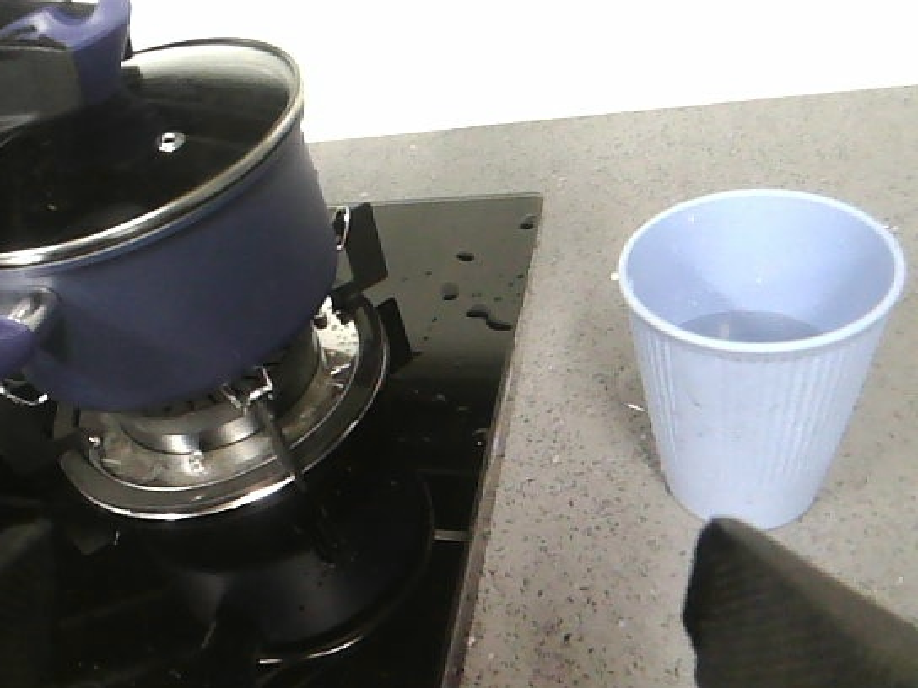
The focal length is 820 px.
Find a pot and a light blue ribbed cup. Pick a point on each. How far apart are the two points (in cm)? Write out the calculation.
Pot: pixel (139, 247), depth ≈ 29.3 cm
Light blue ribbed cup: pixel (761, 290), depth ≈ 30.6 cm
Gap in the image plane ≈ 22.6 cm
Depth gap = 30.6 - 29.3 = 1.3 cm
Total distance = √(gap in the image plane² + depth gap²) = √(22.6² + 1.3²) = 22.6 cm
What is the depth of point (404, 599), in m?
0.32
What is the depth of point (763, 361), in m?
0.24
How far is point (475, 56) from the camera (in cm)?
57.4
